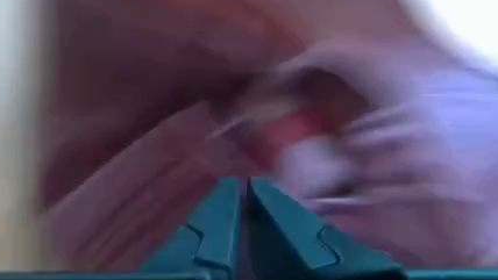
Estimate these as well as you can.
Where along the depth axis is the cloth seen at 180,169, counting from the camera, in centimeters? About 16.2cm from the camera.
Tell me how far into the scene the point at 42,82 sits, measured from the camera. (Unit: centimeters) Roughly 18.3cm from the viewpoint.
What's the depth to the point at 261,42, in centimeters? The depth is 19.5cm.
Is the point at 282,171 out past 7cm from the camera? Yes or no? Yes.
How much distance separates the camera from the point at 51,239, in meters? Roughly 0.149m.
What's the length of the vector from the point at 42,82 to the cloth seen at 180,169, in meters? It comes to 0.089m.
